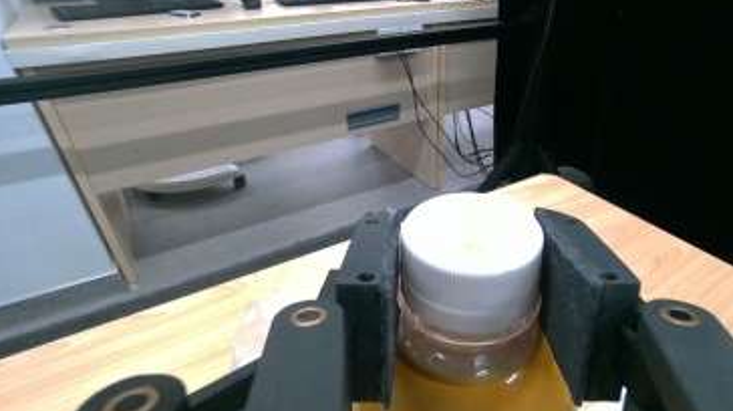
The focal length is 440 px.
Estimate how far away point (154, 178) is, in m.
1.297
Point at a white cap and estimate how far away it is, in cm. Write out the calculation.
Pixel: (470, 232)
Edges: (401, 264), (538, 264)
Size in the image = 538 - 401 = 137 px
Real size ≈ 2.8 cm
Depth = focal length · real size / size in the image = 440 · 2.8 / 137 = 9.0 cm
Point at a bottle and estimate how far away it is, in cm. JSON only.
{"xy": [482, 405], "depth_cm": 8.9}
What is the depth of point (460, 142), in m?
1.966
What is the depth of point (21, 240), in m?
1.168
